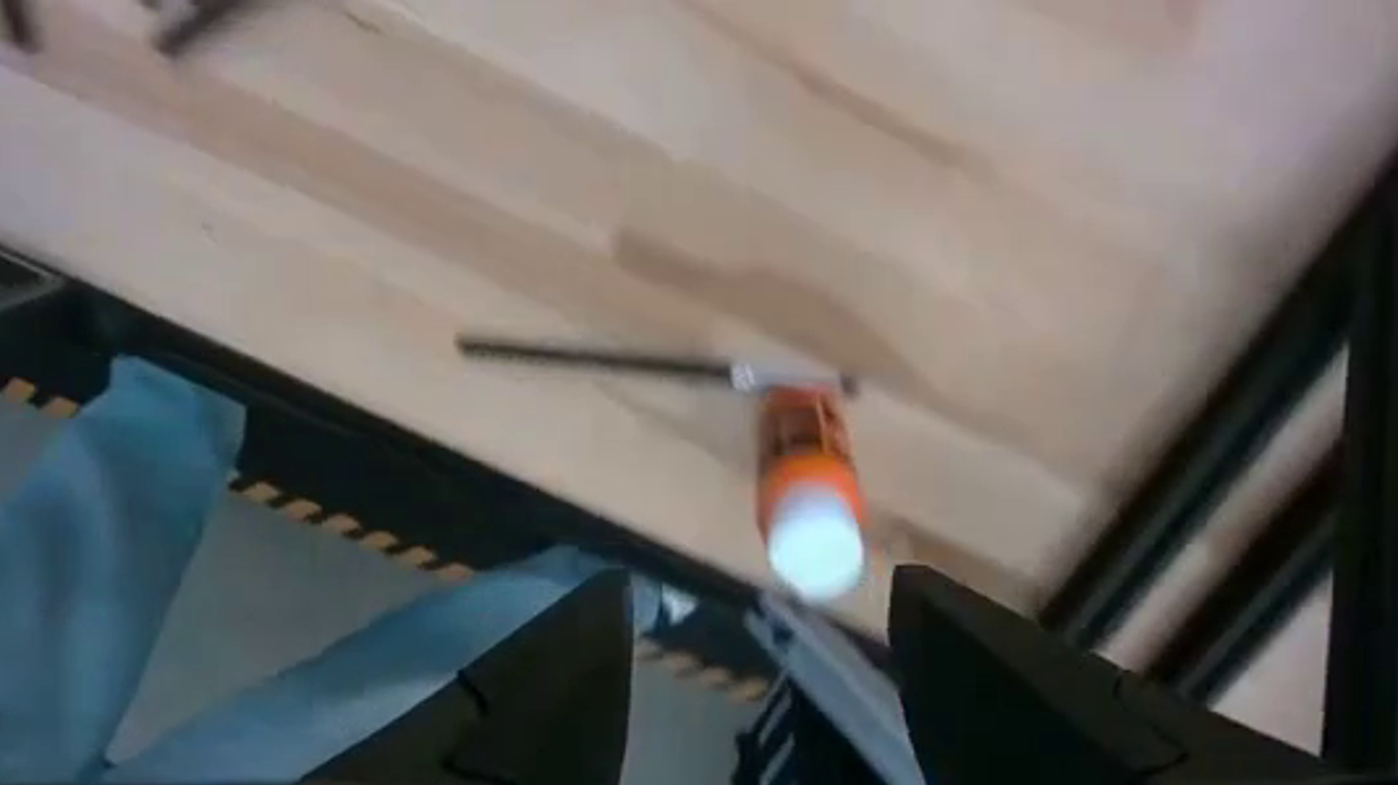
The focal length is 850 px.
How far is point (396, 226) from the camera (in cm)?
31.1
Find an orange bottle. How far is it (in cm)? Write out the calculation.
Location: (805, 467)
Edges: (759, 496), (859, 491)
Apparent size = √((859 − 759)² + (496 − 491)²) = 100 px
Real size ≈ 3.0 cm
Depth = focal length × real size ÷ apparent size = 850 × 3.0 ÷ 100 = 25.5 cm
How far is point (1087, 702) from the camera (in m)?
0.069
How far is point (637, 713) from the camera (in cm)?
145.3
